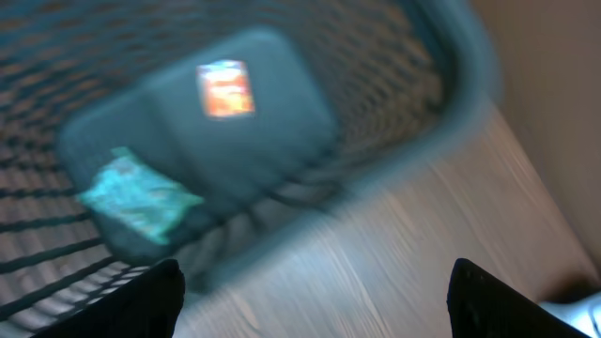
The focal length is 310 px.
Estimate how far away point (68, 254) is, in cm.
31.5
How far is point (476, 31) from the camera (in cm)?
22.5
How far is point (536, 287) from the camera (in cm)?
52.0
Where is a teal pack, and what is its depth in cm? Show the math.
Location: (132, 193)
Edge pixels: (99, 172), (177, 224)
Size in pixels = √((177 − 99)² + (224 − 172)²) = 94 px
True size ≈ 12.8 cm
Distance from the camera = focal length × true size ÷ size in pixels = 310 × 12.8 ÷ 94 = 42.2 cm
